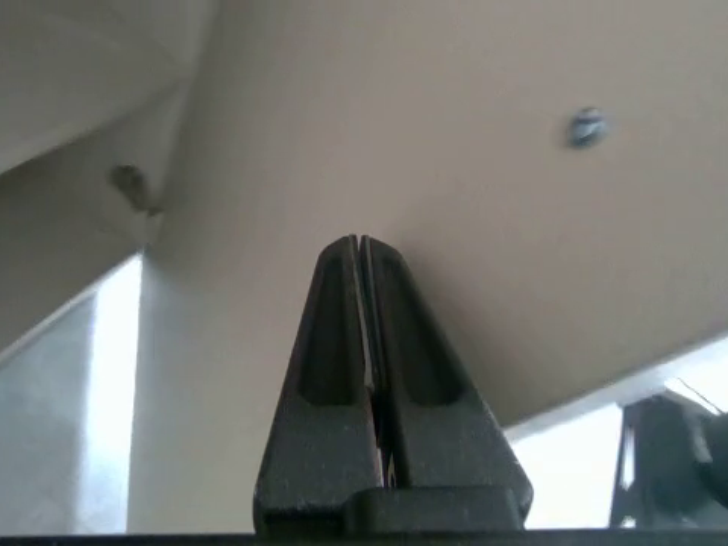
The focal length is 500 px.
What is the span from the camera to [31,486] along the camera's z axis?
0.539 metres

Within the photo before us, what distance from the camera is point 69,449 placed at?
578 millimetres

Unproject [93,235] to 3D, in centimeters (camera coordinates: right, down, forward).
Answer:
(-35.3, -4.9, 60.9)

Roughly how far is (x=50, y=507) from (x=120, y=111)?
0.472 meters

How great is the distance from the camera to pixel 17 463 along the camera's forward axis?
1.777 feet

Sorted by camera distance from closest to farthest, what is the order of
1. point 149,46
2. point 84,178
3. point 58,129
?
point 58,129, point 149,46, point 84,178

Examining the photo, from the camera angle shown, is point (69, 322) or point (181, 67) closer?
point (181, 67)

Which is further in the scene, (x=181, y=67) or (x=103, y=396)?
(x=103, y=396)

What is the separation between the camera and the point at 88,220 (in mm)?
610

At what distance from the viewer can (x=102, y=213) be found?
598mm

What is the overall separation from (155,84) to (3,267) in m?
0.307

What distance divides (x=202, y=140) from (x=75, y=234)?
0.298 meters

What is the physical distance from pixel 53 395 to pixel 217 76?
469mm

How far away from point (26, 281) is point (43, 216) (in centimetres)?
9.4

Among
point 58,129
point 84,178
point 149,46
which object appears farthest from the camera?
point 84,178

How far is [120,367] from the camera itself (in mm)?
657

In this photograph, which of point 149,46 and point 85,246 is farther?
point 85,246

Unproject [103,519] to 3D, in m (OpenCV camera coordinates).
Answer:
(-0.318, 0.301, 0.566)

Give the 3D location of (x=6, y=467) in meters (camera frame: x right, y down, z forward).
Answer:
(-0.419, 0.229, 0.533)

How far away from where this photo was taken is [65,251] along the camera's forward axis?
0.583 meters

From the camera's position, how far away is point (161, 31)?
412 millimetres

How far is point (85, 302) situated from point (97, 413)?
158 millimetres

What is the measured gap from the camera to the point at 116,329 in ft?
2.216
